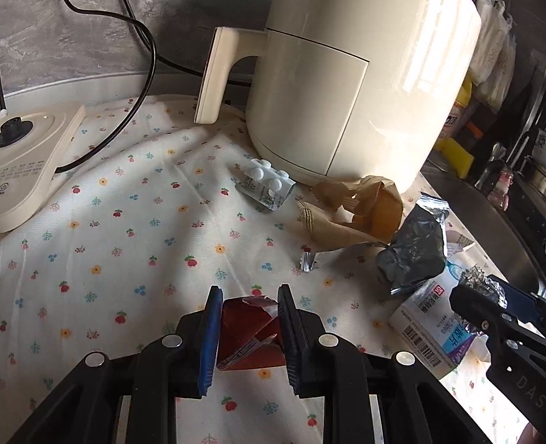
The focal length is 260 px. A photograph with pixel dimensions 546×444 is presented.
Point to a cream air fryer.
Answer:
(352, 64)

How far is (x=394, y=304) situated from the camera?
6.96 inches

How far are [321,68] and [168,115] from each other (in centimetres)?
20.2

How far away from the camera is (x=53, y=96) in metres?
0.250

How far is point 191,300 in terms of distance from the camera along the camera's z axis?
0.138m

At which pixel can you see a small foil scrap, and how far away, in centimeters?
(308, 261), 18.1 centimeters

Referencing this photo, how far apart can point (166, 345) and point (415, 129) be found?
9.89 inches

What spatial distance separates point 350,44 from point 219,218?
167mm

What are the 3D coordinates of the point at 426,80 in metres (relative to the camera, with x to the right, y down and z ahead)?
(0.136, -0.121, 0.169)

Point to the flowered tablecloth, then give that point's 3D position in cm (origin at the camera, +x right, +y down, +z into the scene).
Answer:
[101,295], at (-10.2, 4.4, 12.6)

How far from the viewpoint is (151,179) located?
0.210 metres

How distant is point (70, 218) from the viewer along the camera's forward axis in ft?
0.502

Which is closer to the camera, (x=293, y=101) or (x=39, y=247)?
(x=39, y=247)

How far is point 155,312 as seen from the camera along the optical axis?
0.129 meters

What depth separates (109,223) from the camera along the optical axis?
0.164m

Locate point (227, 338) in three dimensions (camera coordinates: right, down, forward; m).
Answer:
(-0.019, 0.052, 0.105)

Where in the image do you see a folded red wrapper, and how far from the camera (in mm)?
(249, 338), 103 mm

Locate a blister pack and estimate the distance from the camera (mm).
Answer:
(269, 184), 212 mm

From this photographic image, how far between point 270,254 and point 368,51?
172mm

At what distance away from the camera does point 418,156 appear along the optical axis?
0.241m

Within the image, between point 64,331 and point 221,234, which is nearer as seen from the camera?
point 64,331

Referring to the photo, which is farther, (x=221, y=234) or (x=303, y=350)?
(x=221, y=234)
